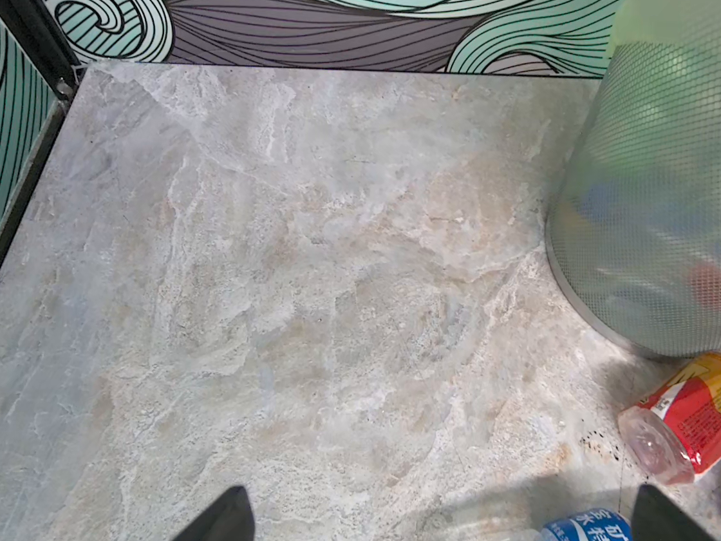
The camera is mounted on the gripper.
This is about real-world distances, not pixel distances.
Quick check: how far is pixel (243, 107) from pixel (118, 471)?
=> 329 millimetres
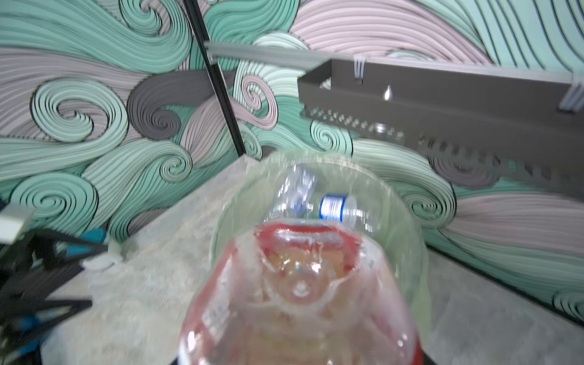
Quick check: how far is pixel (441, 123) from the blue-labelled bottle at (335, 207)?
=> 175 millimetres
